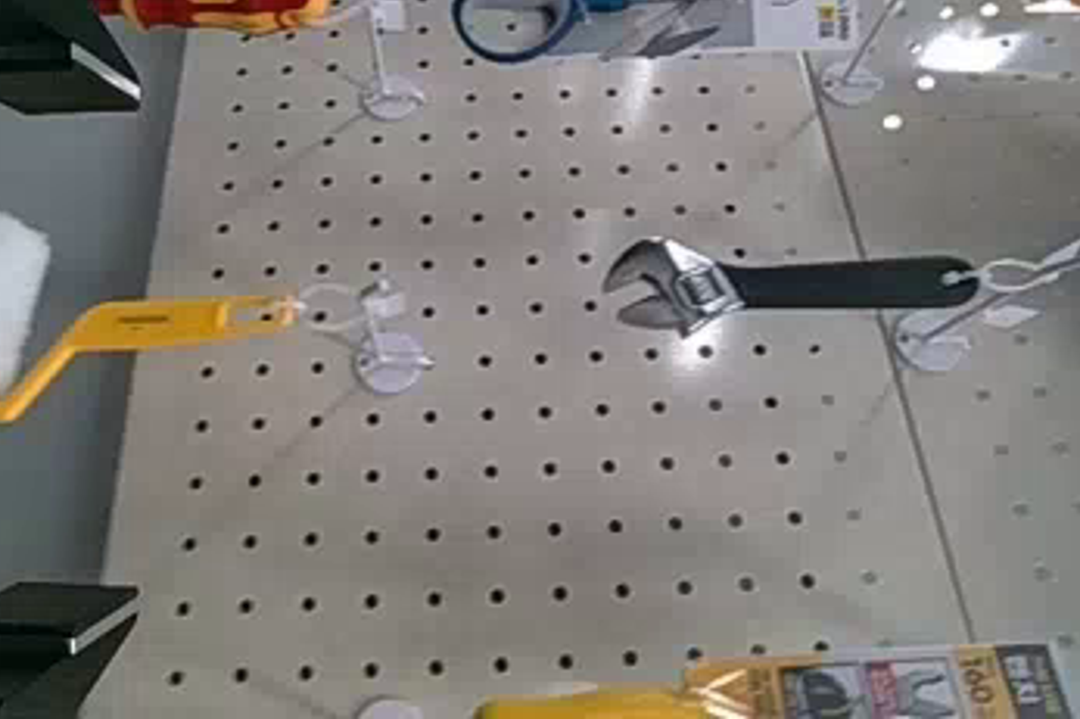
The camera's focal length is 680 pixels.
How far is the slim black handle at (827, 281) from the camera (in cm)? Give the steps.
Actual span ≈ 9.9 cm
Edges: (732, 281), (975, 281)
Span in the image = 975 - 732 = 243 px
Distance from the camera = focal length * actual span / span in the image = 680 * 9.9 / 243 = 27.7 cm
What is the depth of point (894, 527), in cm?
32.0
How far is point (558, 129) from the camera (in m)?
0.406
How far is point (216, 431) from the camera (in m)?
0.339
